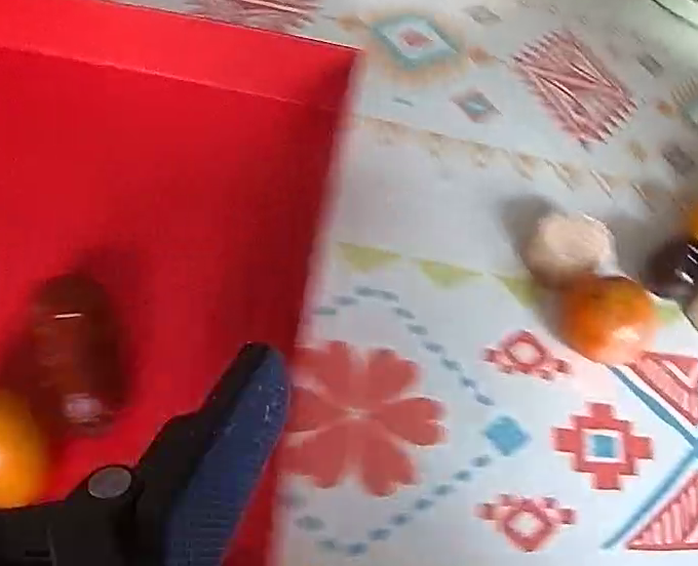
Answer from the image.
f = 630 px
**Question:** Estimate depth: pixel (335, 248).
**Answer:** 23.7 cm.

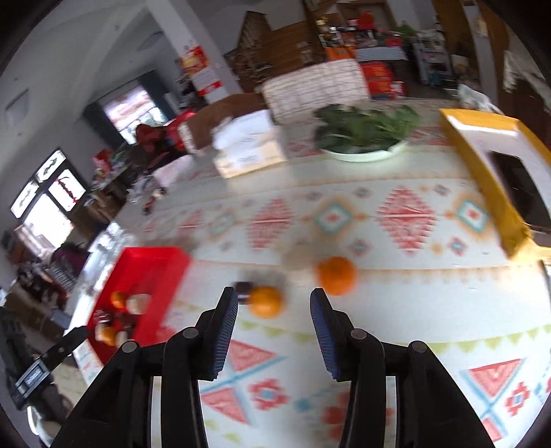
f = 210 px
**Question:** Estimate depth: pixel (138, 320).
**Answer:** 27.8 cm.

